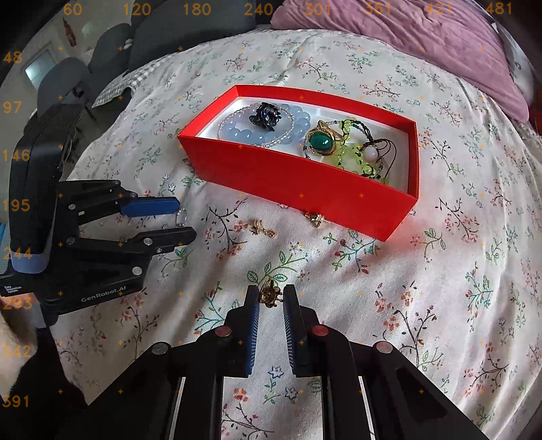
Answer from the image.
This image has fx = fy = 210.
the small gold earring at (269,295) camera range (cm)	14.1
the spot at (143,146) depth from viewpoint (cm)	23.4
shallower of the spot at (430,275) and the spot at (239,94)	spot at (430,275)
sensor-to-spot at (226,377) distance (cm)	11.8
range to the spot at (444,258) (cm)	12.3
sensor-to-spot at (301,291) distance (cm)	13.9
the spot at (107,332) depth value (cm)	13.4
